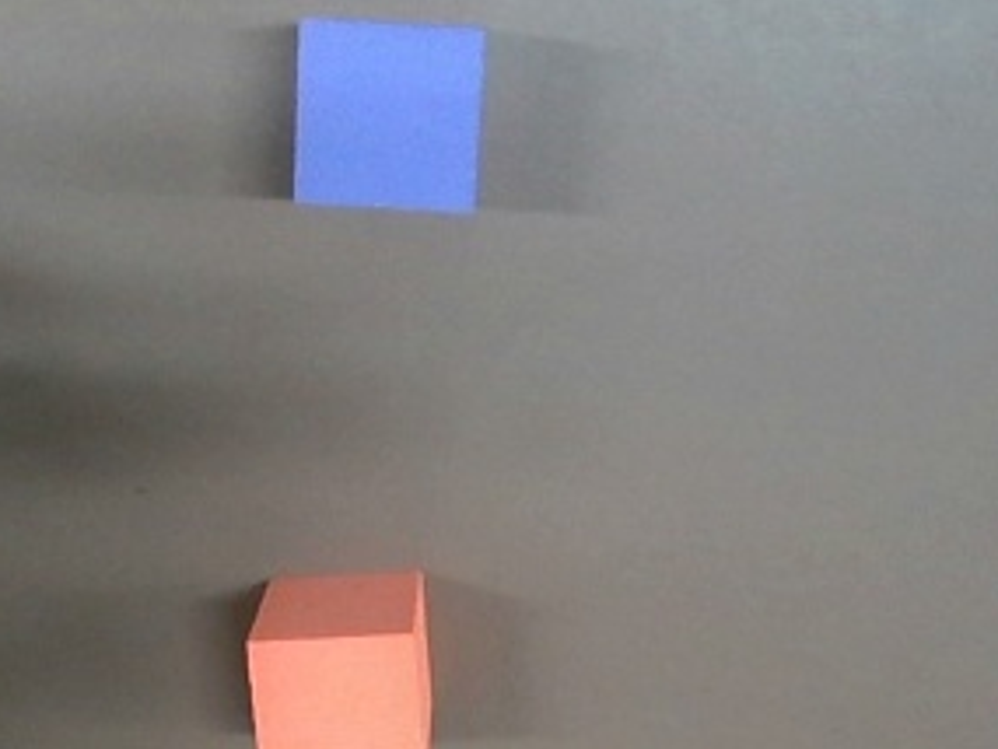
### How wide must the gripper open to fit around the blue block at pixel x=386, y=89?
2.3 inches

